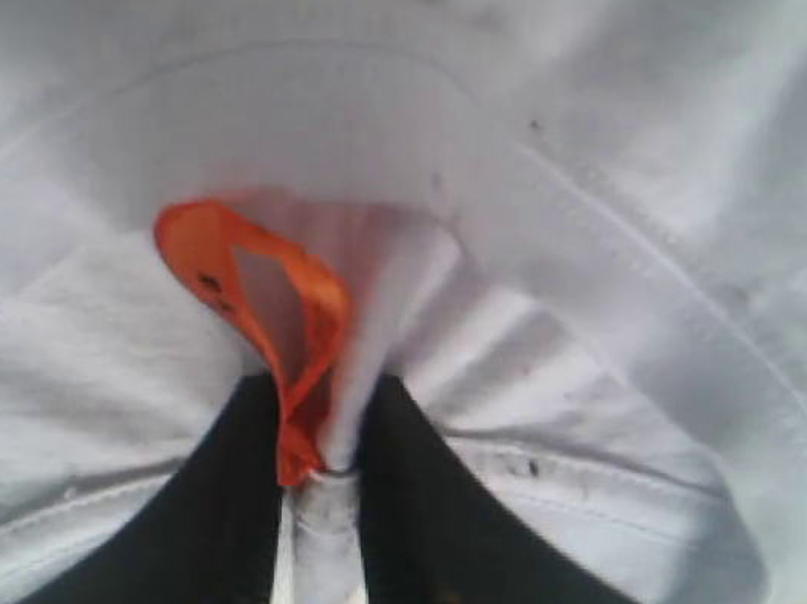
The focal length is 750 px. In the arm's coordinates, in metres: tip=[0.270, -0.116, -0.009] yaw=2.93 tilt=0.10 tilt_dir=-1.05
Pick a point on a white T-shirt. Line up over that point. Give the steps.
White T-shirt: at (521, 105)
Going straight down, the gripper lands at: (314, 424)
Error right in the image ≈ 0.029 m
Error up in the image ≈ 0.051 m
Image right, in the arm's axes = (cos(yaw), sin(yaw)) = (cos(2.93), sin(2.93)) = (-0.978, 0.210)
Image up, in the arm's axes = (-sin(yaw), cos(yaw)) = (-0.210, -0.978)
Move = error right · image right + error up · image up = 0.029 · (-0.978, 0.210) + 0.051 · (-0.210, -0.978) = (-0.039, -0.044) m
Target = tip + move = (0.270, -0.116) + (-0.039, -0.044) = (0.231, -0.160) m
Length of the move = √((-0.039)² + (-0.044)²) = 0.059 m
Already lined up (within 0.02 m)? 0.059 ≥ 0.02, so no
